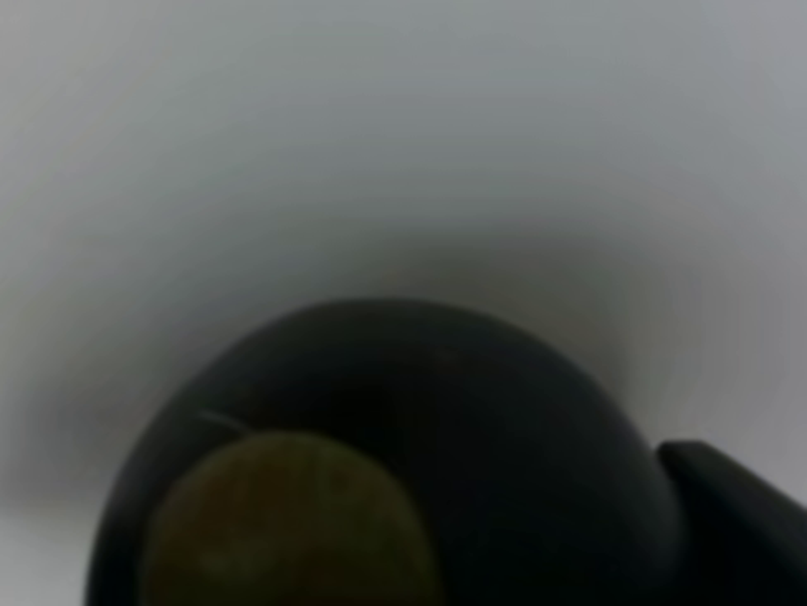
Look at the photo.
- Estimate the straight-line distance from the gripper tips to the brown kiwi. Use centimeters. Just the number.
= 2.4
